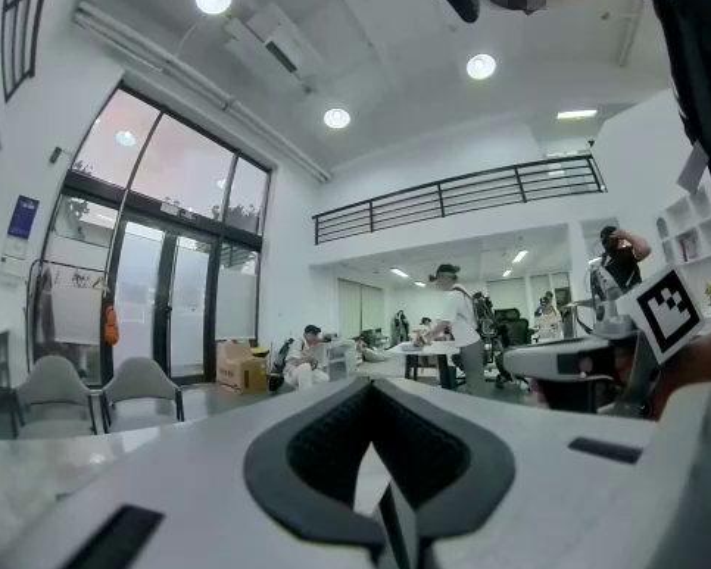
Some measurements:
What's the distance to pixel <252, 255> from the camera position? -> 435.9 cm
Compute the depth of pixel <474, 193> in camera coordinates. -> 366.3 cm
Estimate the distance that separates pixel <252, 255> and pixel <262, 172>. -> 198.6 cm
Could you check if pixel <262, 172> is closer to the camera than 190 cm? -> no
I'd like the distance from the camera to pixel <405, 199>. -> 430.7 cm
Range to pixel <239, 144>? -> 379.2 cm
